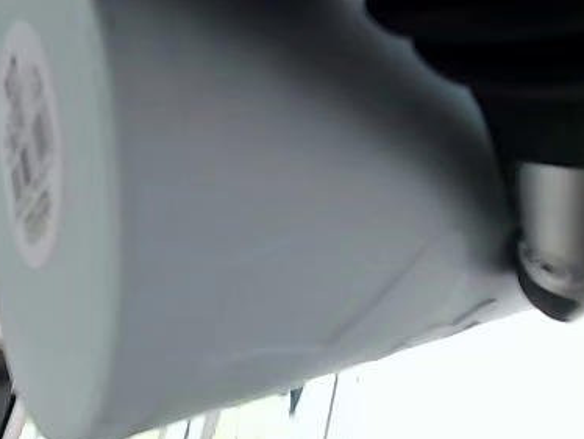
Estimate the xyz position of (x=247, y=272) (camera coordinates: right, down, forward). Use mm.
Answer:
(-6, 7, 62)

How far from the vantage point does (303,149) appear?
0.065m

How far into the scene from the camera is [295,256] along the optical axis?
66 mm

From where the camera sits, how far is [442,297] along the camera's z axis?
8.7 centimetres

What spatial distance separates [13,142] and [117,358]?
4.1 cm

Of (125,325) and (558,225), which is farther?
(558,225)

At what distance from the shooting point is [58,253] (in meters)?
0.063

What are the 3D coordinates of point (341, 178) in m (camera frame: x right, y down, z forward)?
(0.007, -0.006, 0.069)

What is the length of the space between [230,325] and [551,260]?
0.055m

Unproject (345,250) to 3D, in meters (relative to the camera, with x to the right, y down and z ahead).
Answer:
(0.007, 0.004, 0.071)

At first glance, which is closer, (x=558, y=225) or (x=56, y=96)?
(x=56, y=96)

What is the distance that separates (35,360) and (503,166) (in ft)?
0.254

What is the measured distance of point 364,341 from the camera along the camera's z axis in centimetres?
7.9

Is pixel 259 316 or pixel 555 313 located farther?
pixel 555 313

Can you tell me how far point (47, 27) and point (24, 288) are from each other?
0.041 meters

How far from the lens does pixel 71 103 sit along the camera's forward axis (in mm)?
56

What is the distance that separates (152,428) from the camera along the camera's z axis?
0.065m

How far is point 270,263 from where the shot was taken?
64mm

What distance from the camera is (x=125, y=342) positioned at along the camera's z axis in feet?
0.181

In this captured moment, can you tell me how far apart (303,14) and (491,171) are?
0.138ft
